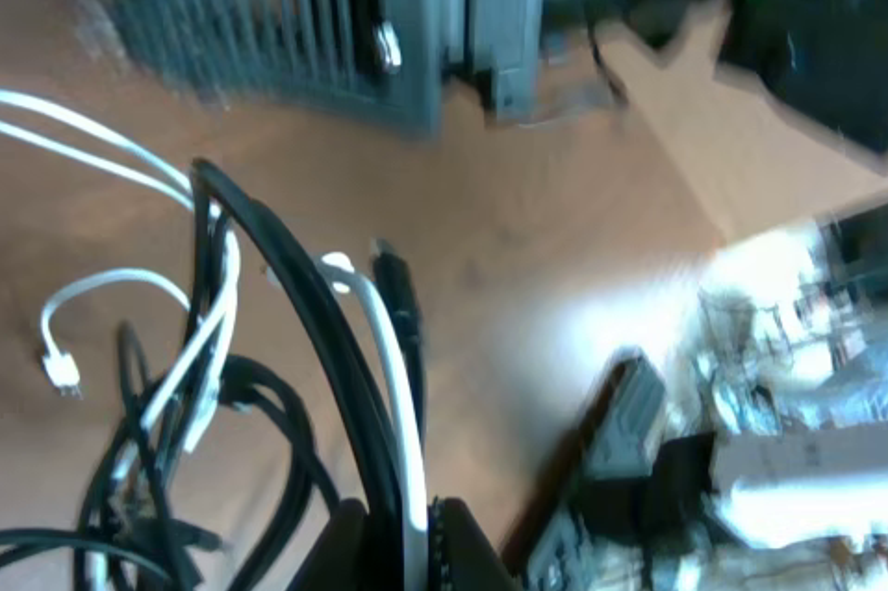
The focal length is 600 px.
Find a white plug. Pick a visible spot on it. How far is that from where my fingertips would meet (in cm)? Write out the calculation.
Where the fingertips would meet: pixel (398, 532), depth ≈ 9.5 cm
White plug: pixel (60, 365), depth ≈ 34.9 cm
Ahead = object depth − fingertip depth = 34.9 − 9.5 = 25.4 cm
Right of the fingertips ≈ -20.0 cm
Down from the fingertips ≈ -0.7 cm
Total distance = √(ahead² + right² + down²) = √(25.4² + (-20.0)² + (-0.7)²) = 32.3 cm
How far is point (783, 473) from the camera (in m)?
0.377
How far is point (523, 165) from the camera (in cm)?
66.1
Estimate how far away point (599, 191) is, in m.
0.735
